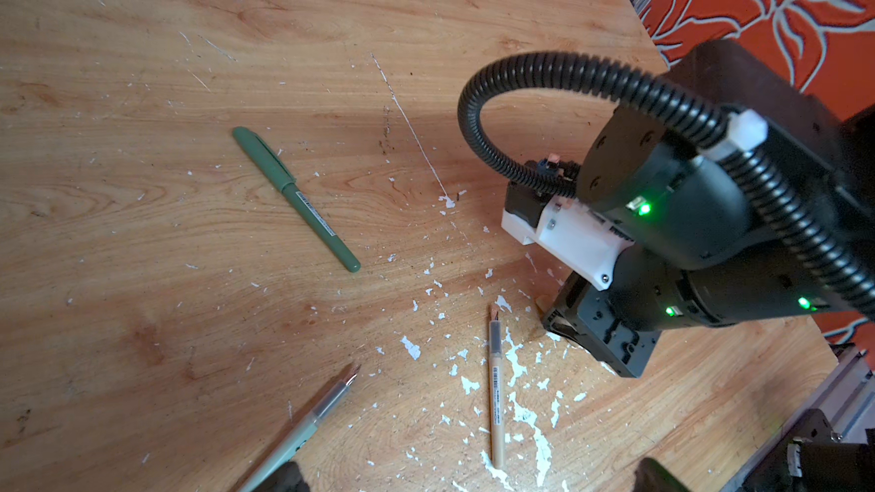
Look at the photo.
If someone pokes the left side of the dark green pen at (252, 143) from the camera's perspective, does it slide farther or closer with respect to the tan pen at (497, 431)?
closer
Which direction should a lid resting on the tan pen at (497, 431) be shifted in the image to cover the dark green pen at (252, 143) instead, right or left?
left
